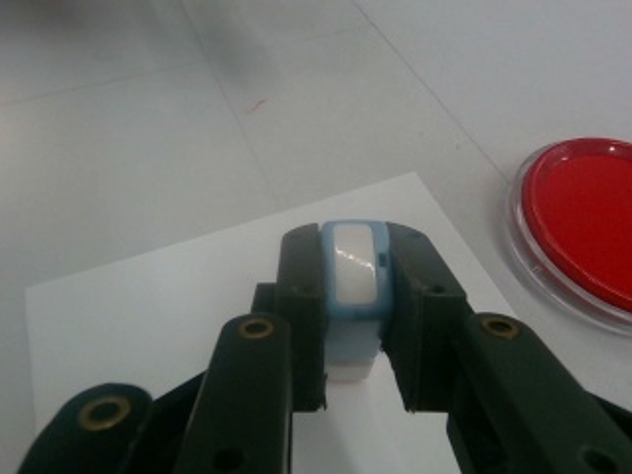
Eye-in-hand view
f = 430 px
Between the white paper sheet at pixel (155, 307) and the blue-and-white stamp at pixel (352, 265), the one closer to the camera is the blue-and-white stamp.
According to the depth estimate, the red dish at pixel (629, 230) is 15 cm from the camera.
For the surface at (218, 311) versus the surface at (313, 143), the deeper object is the surface at (313, 143).
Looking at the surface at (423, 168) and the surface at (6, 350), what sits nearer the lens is the surface at (6, 350).
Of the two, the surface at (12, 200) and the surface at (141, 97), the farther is the surface at (141, 97).
